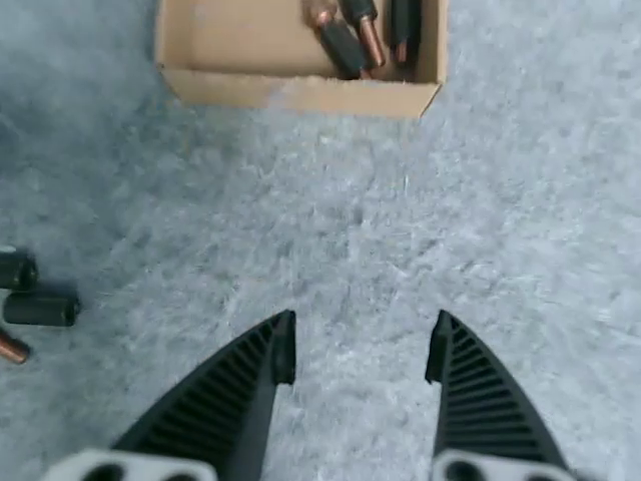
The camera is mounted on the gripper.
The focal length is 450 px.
The short black cylindrical sleeve near [40, 308] vs the point at [492, 76]: is the first one nearer the camera?
yes
Is the point at [9, 38] at less than 20 cm from the camera?
no
From the camera, how far is the bare copper-coloured bolt near [9, 348] in centimeters?
25.4
camera to the point at [32, 154] distance pls
(in centimeters)
27.3
The point at [597, 278] closer than 10 cm to the lens?
no
